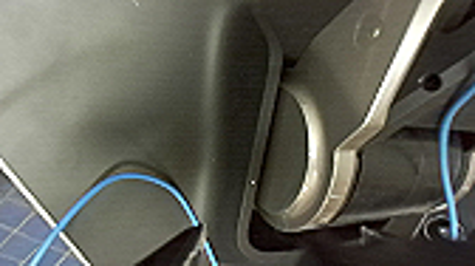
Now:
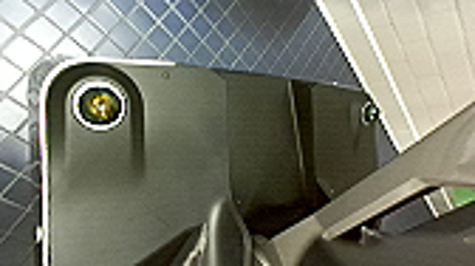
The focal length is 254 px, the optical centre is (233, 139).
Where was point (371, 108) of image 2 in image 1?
out of view
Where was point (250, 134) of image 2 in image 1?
out of view
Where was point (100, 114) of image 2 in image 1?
out of view
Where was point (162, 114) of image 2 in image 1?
out of view
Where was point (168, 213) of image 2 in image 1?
out of view
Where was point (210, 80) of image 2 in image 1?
out of view
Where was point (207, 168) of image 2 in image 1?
out of view
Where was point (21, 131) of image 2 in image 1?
out of view
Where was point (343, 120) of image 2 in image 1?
out of view
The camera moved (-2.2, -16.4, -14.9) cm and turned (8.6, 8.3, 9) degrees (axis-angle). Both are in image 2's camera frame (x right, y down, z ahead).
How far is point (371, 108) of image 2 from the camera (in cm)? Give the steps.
In image 1: out of view, so can't triangulate
Depth by eye ≈ 55.8 cm
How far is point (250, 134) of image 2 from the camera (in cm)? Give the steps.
In image 1: out of view, so can't triangulate
Depth by eye ≈ 44.0 cm
